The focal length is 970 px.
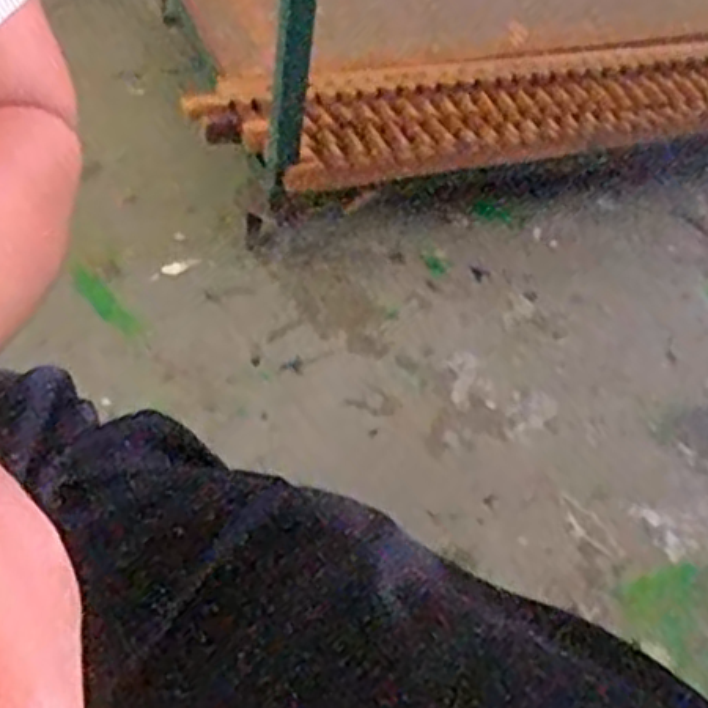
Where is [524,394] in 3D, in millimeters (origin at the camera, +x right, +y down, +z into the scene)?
(173, 39, 1002)

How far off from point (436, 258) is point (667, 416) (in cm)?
30.8

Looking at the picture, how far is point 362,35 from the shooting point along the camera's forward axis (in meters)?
1.227

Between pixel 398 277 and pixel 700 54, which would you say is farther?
pixel 700 54

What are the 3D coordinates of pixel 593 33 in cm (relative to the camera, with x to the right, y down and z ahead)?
(35.1, -46.7, 138.1)

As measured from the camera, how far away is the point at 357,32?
47.96 inches

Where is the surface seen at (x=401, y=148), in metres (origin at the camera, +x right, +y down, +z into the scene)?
(0.054, -0.231, 1.077)

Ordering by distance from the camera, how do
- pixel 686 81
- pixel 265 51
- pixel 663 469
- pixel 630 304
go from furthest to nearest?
pixel 265 51, pixel 686 81, pixel 630 304, pixel 663 469

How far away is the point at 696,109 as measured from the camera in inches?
47.08

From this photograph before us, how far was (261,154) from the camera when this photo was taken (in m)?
1.038

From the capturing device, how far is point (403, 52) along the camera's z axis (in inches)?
48.17

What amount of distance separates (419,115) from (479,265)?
188 mm

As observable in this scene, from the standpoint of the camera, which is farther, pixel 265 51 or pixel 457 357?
pixel 265 51

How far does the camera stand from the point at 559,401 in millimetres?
999

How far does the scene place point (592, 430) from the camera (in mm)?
977

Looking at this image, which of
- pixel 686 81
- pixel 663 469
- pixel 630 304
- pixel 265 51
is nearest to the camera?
pixel 663 469

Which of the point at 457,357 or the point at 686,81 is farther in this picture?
the point at 686,81

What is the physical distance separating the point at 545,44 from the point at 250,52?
1.369 ft

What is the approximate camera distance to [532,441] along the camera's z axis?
967 mm

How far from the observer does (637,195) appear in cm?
115.9

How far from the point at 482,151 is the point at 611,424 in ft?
1.113

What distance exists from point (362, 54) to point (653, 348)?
497 mm

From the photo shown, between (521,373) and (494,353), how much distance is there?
0.038m
